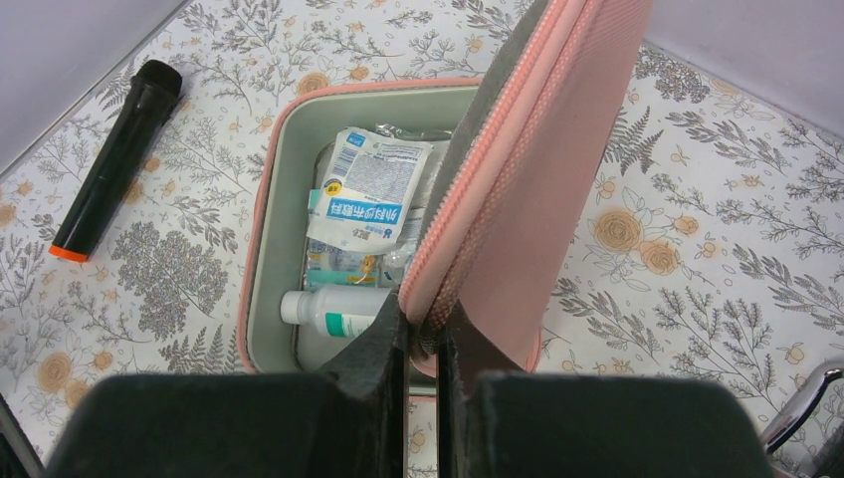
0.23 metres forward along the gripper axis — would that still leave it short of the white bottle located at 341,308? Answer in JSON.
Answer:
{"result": false}
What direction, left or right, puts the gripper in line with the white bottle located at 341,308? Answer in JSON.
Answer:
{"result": "left"}
